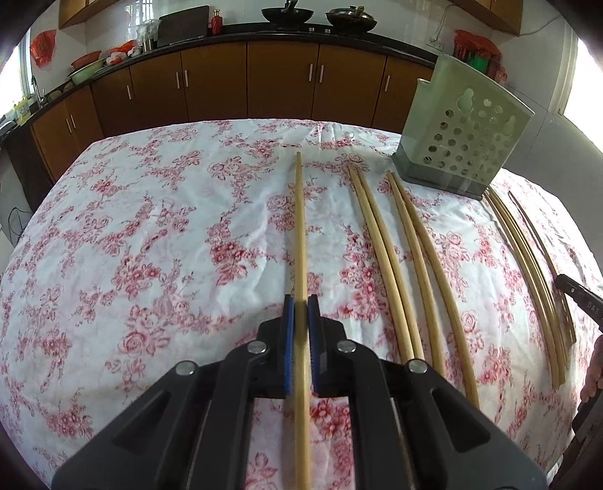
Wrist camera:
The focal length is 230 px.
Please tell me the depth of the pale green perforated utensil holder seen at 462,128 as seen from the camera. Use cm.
16.3

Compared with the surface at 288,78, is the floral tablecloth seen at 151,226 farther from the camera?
No.

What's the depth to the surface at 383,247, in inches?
6.2

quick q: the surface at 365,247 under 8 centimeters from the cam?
No.

